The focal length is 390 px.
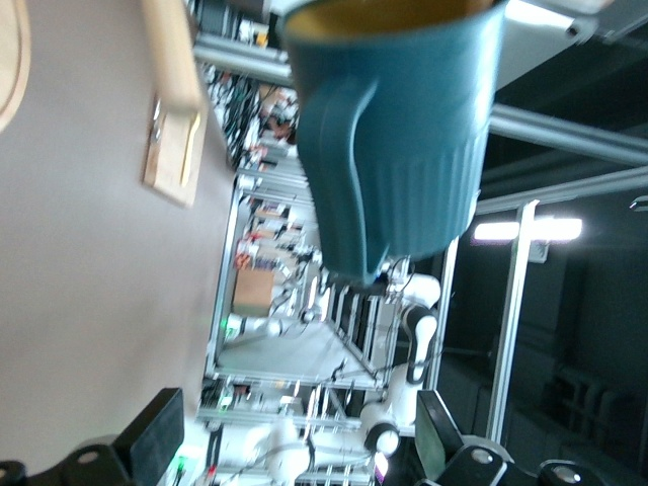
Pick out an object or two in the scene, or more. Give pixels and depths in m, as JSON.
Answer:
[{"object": "cup", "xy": [396, 133], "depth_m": 0.162}]

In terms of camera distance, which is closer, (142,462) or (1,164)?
(142,462)

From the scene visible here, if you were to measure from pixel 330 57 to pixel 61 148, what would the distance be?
298 millimetres

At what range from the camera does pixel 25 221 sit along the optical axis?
0.304 meters

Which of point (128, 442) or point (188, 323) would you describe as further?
point (188, 323)

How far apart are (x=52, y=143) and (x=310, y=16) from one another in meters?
0.260

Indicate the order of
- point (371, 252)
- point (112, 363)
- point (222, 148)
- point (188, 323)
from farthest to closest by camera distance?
point (222, 148)
point (188, 323)
point (112, 363)
point (371, 252)

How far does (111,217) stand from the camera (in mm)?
474

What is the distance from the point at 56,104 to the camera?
12.62 inches

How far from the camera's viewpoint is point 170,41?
20.7 cm

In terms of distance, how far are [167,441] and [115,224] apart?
0.427 meters

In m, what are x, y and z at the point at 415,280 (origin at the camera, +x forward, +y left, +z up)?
(1.231, -0.277, -0.105)

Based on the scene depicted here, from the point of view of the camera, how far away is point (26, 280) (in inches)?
12.53

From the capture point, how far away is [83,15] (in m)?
0.342

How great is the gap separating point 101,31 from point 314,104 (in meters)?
0.346

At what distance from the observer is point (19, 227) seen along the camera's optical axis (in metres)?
0.298

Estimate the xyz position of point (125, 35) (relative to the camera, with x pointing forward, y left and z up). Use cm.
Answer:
(43.0, 22.4, 23.4)

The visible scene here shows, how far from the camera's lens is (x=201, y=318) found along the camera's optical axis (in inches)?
61.63
